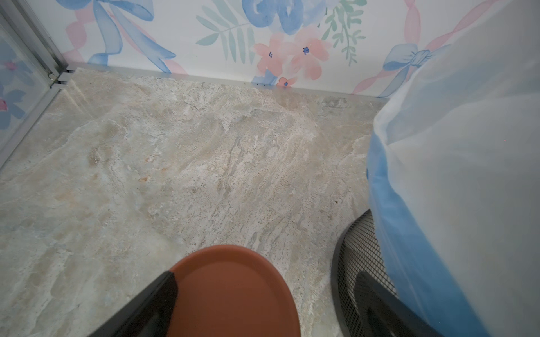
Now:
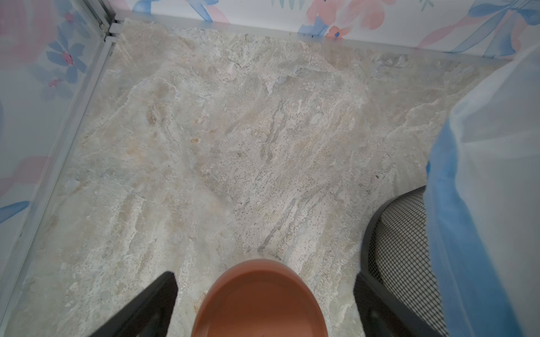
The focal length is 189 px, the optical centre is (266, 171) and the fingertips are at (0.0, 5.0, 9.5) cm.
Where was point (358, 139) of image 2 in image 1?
[313, 168]
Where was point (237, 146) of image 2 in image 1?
[191, 182]
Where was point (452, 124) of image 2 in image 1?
[376, 130]
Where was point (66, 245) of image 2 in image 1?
out of view
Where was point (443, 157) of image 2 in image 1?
[375, 160]
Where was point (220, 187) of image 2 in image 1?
[171, 228]
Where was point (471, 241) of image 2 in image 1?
[412, 232]
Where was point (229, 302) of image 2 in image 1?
out of view
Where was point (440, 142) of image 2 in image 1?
[371, 148]
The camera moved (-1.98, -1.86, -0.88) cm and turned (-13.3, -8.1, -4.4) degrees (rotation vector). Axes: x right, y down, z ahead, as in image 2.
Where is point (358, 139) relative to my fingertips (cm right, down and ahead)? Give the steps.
Match in image 1: (313, 168)
Lens distortion: small, but non-square pixels can throw off triangulation
Depth by eye ~ 27.7 cm
Right of the camera ~ 13.5 cm
Down from the camera ~ -4.5 cm
From the fingertips = (right, down, depth) - fingertips = (13.5, -4.5, 27.7) - (0.0, 5.0, 9.5) = (13.5, -9.5, 18.2) cm
Would closing now pinch that exact spot? no
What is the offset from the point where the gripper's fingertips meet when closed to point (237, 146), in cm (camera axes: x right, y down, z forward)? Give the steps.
Match in image 1: (191, 182)
Lens distortion: small
Corrected for the turn = (191, 182) rotated by (13.3, 8.1, 4.4) degrees = (221, 134)
Parallax in x = 221 - 237 = -16 px
Pixels from centre = 221 - 266 = -45 px
Depth = (focal length * move right - pixels from centre * move ahead) / parallax = (189 * (-1.98) - (-45) * (-0.88)) / (-16) = (-374.22 - 39.6) / (-16) = -413.82 / (-16) = 25.9 cm
Right of the camera = (x - centre x) * depth / focal length = (237 - 266) * 25.9 / 189 = -4.0 cm
Down from the camera = (y - centre y) * depth / focal length = (146 - 171) * 25.9 / 189 = -3.4 cm
From the fingertips = (right, down, depth) - fingertips = (-4.0, -3.4, 25.9) - (0.0, 5.0, 9.5) = (-4.0, -8.4, 16.4) cm
Would closing now pinch that exact spot? no
